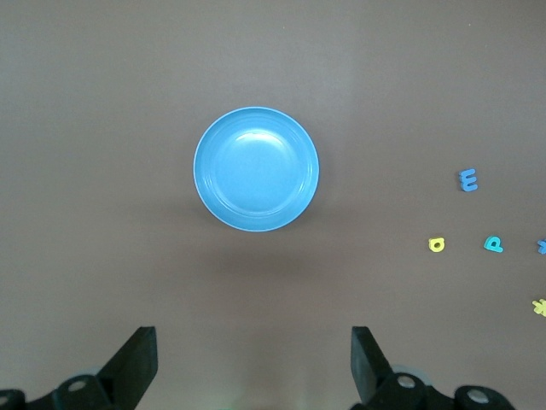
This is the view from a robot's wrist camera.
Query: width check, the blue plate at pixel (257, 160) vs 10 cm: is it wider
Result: Yep
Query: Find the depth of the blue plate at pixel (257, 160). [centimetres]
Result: 53.4 cm
